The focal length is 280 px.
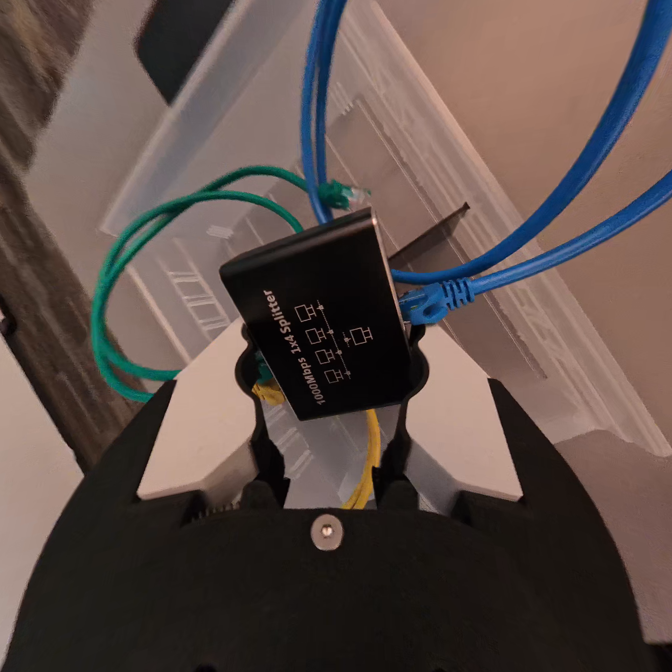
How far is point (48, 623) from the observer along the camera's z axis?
0.143 ft

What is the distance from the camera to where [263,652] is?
0.126ft

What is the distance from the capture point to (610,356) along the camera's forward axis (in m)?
0.116

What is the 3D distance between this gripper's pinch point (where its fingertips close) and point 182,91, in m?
0.156

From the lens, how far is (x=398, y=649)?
3.8 centimetres

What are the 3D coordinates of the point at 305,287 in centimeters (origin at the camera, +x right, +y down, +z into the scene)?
(-1.2, -1.9, 10.7)

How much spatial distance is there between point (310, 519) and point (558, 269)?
9.12 inches

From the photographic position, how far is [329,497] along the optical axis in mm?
243

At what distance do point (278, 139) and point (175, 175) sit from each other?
83 millimetres

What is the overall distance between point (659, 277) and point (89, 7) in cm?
206.1

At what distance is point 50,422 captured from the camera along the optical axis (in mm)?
1944

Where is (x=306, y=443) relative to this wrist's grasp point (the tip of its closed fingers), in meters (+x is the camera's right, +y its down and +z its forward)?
(-0.026, 0.110, 0.097)

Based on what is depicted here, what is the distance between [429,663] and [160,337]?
1.321ft

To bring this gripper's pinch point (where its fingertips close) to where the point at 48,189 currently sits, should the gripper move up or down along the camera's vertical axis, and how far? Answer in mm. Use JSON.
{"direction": "up", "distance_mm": 183}

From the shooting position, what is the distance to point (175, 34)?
0.265 metres

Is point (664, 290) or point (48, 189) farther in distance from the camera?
point (48, 189)

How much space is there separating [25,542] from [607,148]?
8.850 feet

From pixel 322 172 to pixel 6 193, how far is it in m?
2.606

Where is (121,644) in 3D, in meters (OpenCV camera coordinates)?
(-0.030, 0.043, 0.039)

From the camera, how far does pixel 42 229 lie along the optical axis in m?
1.623

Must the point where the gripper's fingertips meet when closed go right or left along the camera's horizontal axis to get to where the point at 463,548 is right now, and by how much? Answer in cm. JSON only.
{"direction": "right", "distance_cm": 2.2}

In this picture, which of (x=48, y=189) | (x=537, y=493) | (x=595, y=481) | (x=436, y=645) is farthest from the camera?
(x=48, y=189)

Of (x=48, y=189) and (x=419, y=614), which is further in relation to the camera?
(x=48, y=189)

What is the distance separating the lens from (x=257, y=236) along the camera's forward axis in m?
0.280

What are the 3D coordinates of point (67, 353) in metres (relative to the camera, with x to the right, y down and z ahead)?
(-1.708, 0.113, 1.795)

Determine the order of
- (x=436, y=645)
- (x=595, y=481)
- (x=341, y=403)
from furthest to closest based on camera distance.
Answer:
(x=595, y=481) → (x=341, y=403) → (x=436, y=645)

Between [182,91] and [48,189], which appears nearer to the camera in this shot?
[182,91]
